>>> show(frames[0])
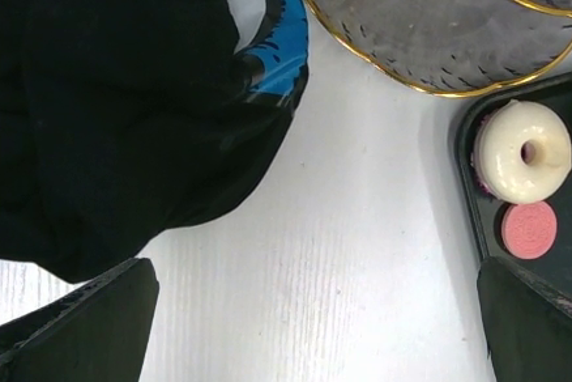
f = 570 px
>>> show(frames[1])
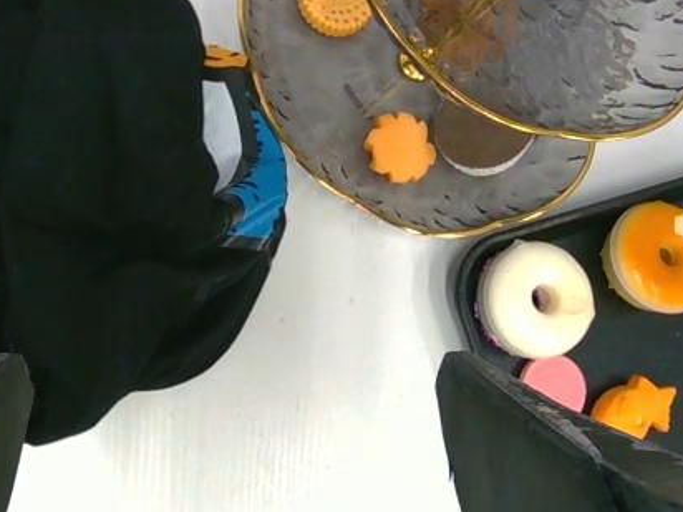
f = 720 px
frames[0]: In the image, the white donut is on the right.
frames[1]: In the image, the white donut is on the right.
